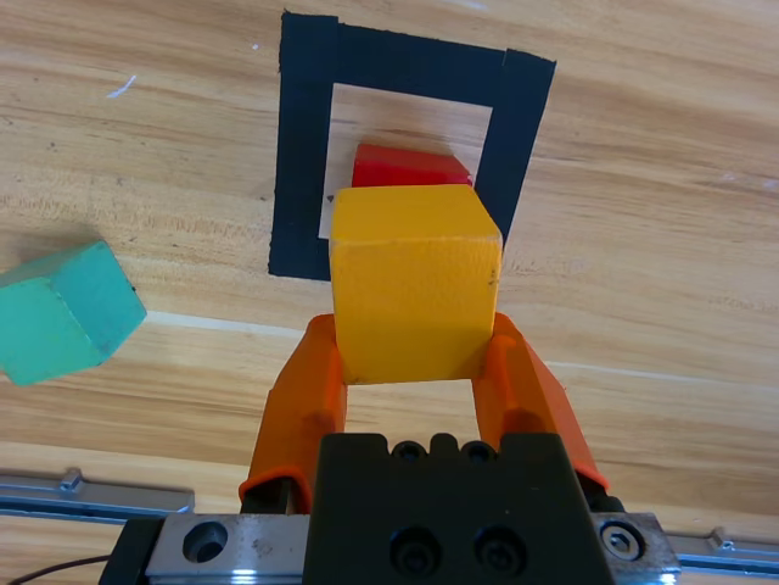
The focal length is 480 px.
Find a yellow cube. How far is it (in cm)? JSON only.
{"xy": [415, 250], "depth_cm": 11.1}
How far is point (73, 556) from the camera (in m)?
0.29
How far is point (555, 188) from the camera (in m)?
0.20
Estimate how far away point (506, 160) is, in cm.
19.5
